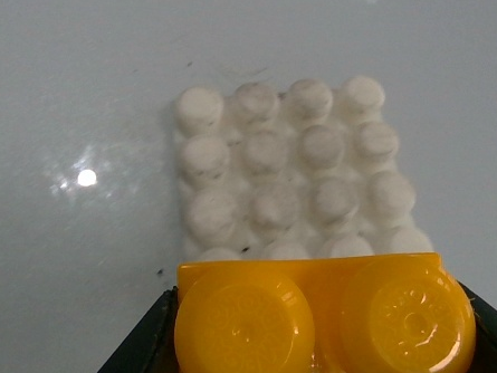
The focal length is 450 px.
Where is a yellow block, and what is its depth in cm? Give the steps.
Pixel: (273, 331)
Endpoints: (174, 337), (473, 325)
Size in pixels = √((473 - 174)² + (337 - 325)²) = 299 px
Actual size ≈ 5.5 cm
Depth = focal length × actual size / size in pixels = 450 × 5.5 / 299 = 8.3 cm
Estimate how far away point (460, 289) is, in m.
0.08
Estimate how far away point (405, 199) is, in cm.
21.9
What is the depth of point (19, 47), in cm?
28.7
